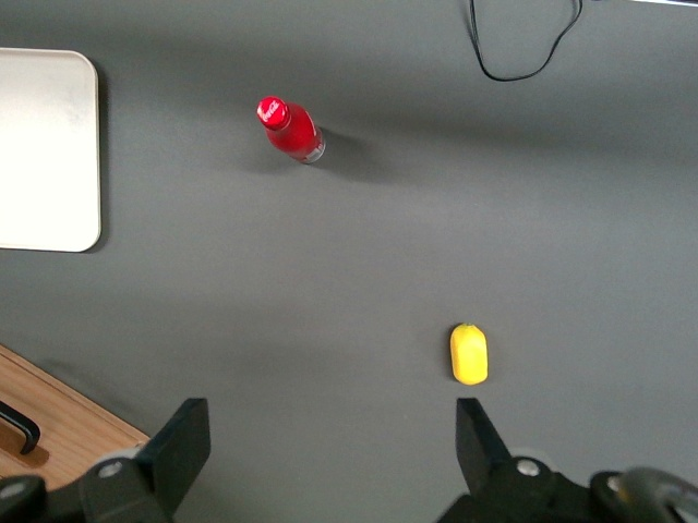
Q1. Checking: how far is the point at (497, 309) from my camera right now?
A1. roughly 59 cm

Q2. How far off is the point at (622, 269) from the point at (382, 19)?
A2. roughly 45 cm

Q3. Can you measure the point at (172, 166) to the point at (620, 350)?
A3. roughly 65 cm

